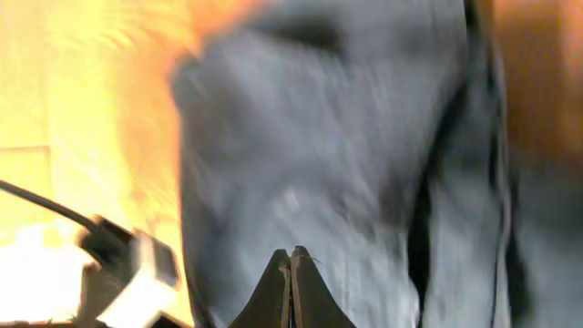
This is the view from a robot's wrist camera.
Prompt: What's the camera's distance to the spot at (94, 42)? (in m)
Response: 0.466m

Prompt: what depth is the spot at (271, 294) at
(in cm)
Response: 6.6cm

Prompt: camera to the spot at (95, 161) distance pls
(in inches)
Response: 19.7in

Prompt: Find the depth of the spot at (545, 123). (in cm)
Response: 11.6cm

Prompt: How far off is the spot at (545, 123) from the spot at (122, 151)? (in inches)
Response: 17.6in

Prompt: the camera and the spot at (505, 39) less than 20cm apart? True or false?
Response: True

